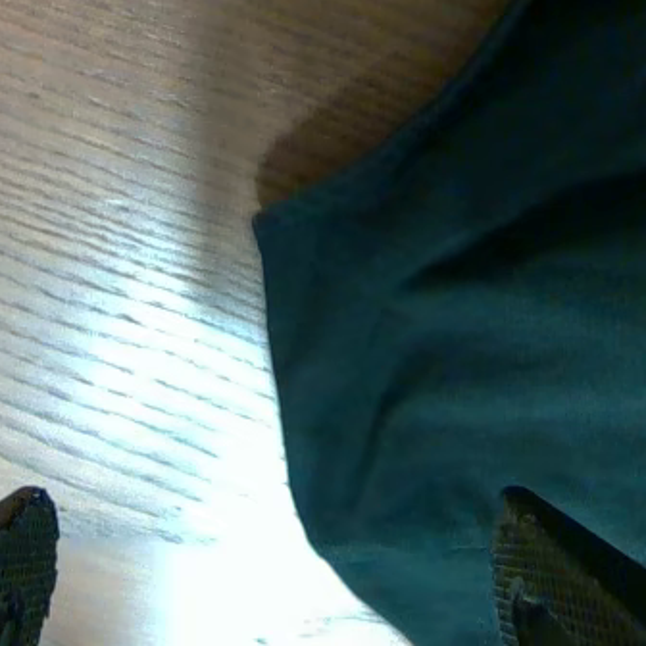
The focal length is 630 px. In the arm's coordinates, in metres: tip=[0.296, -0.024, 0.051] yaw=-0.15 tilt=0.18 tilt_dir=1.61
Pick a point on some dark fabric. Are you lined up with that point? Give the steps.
Dark fabric: pixel (571, 279)
Going straight down, the gripper lands at: (268, 367)
Offset right in the picture ≈ 0.070 m
Offset up in the picture ≈ 0.024 m
Picture right, in the arm's axes = (cos(yaw), sin(yaw)) = (cos(-0.15), sin(-0.15)) = (0.989, -0.149)
Picture up, in the arm's axes = (-sin(yaw), cos(yaw)) = (0.149, 0.989)
Move = offset right · picture right + offset up · picture up = 0.070 · (0.989, -0.149) + 0.024 · (0.149, 0.989) = (0.073, 0.013) m
Goal = tip + move = (0.296, -0.024) + (0.073, 0.013) = (0.369, -0.011) m
Length of the move = √(0.073² + 0.013²) = 0.074 m
Lined up (within 0.02 m)? 0.074 ≥ 0.02, so no
